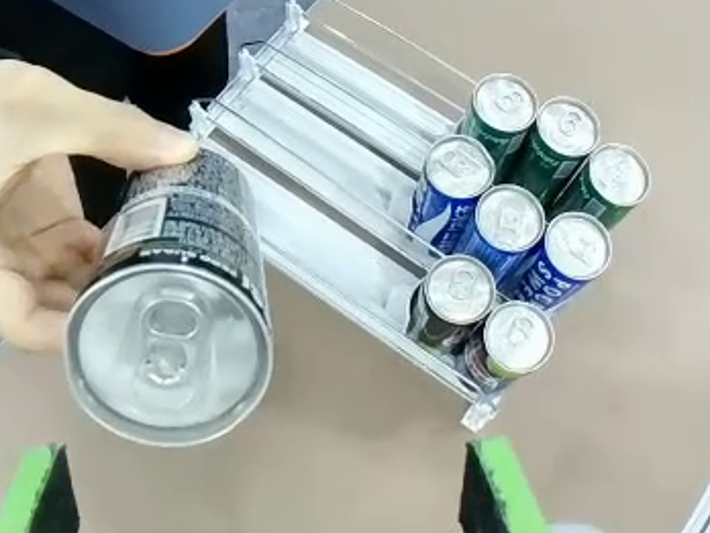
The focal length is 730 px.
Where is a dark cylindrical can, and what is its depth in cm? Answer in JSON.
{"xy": [455, 295], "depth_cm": 50.7}
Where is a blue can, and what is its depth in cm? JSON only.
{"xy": [574, 254], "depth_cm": 49.2}
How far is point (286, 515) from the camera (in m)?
0.576
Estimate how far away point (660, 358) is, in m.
0.601
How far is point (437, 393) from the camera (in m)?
0.605
